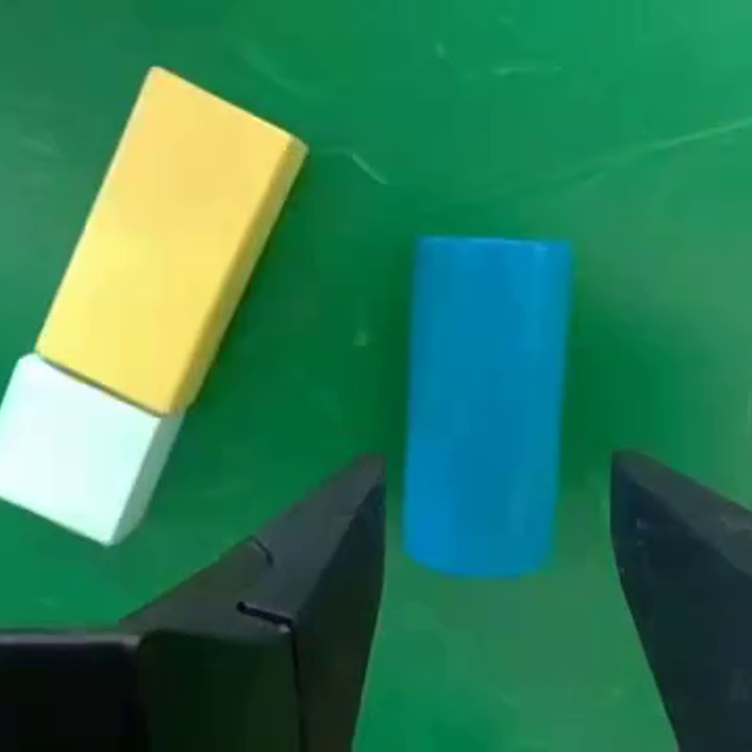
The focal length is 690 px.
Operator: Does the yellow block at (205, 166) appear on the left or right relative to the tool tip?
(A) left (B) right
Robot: A
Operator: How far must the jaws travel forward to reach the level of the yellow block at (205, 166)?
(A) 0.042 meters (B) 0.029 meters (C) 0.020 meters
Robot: A
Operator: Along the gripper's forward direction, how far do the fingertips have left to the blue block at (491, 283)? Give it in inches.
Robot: 0.9 inches.
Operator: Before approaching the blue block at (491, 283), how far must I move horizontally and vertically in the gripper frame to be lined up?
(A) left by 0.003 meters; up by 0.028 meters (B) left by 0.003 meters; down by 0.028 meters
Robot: A
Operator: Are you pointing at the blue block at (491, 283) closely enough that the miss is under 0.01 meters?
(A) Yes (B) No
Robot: B
